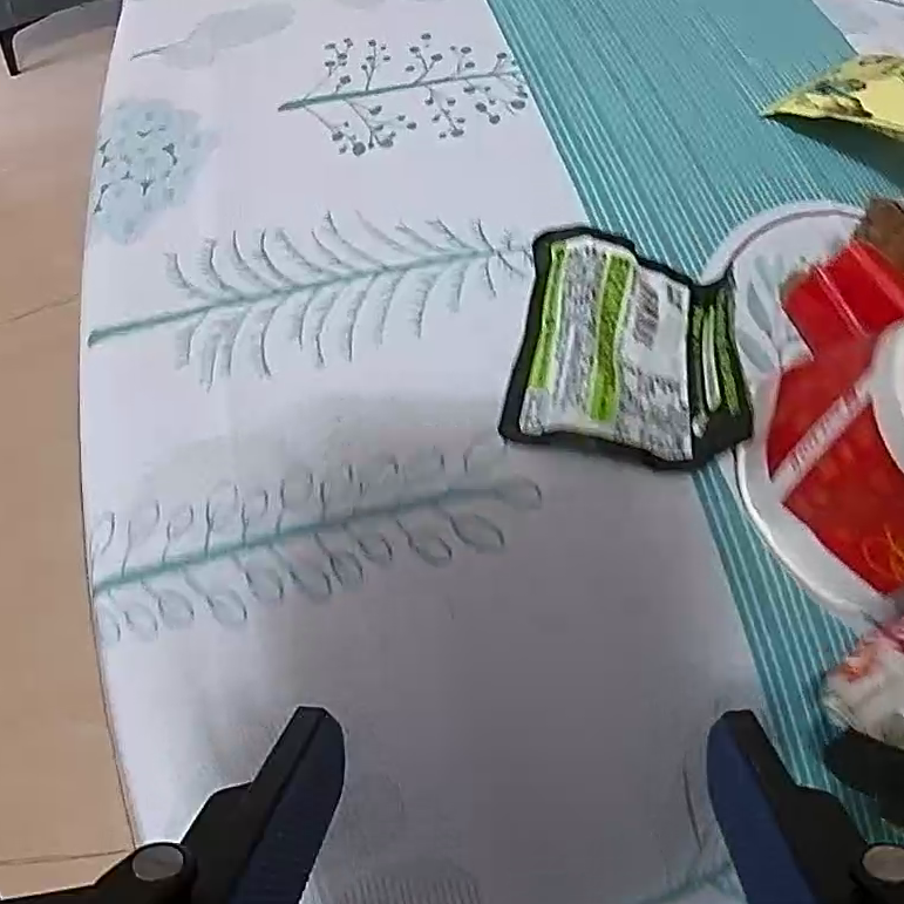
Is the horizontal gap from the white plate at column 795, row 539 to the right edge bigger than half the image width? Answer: No.
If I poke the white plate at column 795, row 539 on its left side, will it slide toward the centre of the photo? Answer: No.
